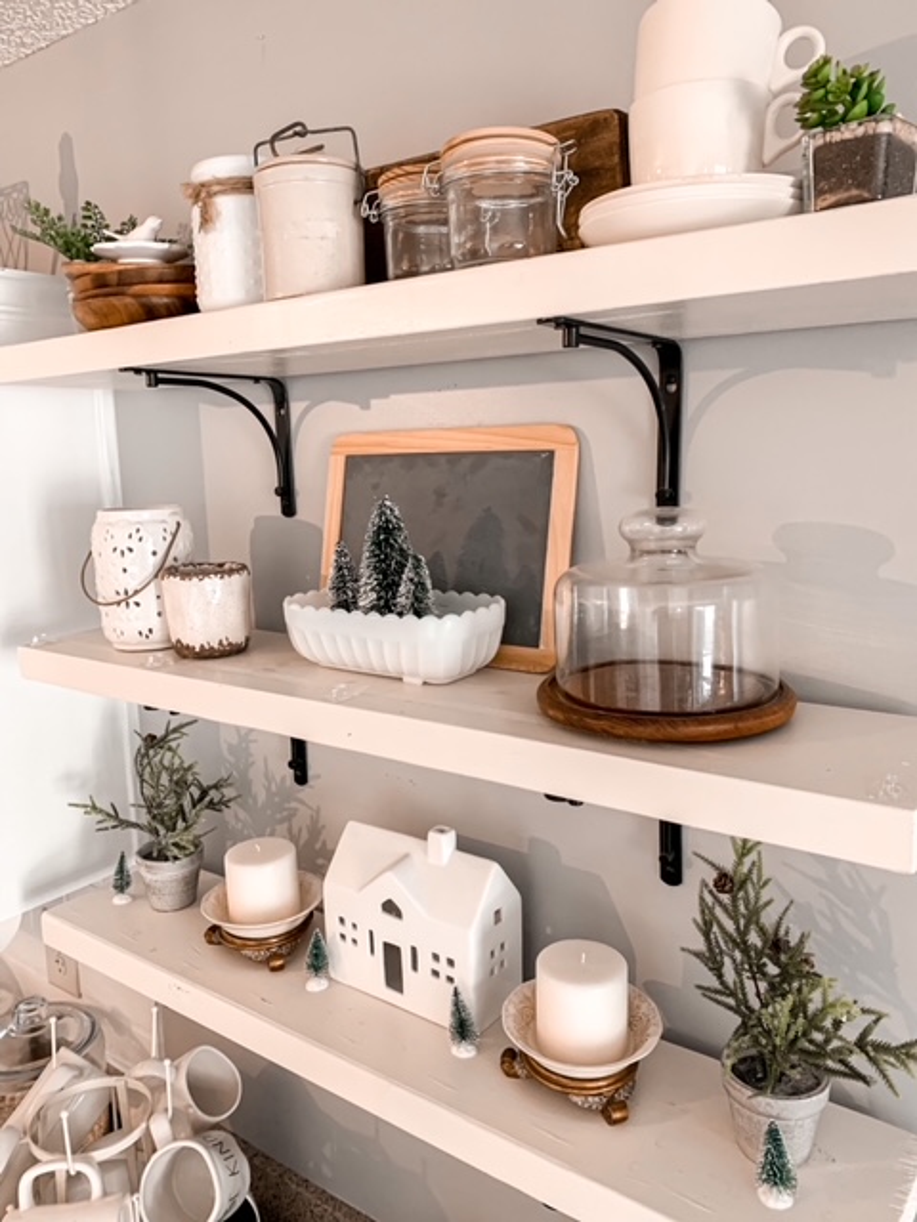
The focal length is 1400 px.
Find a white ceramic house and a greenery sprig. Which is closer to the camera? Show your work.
White ceramic house: at (423, 923), depth ≈ 131.1 cm
Greenery sprig: at (167, 797), depth ≈ 160.3 cm
Depths: 131.1 < 160.3
Closer to the camera: white ceramic house
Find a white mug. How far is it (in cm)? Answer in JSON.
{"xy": [705, 130], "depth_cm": 99.5}
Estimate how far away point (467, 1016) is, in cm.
126.5
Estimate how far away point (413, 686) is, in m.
1.249
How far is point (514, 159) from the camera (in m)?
1.093
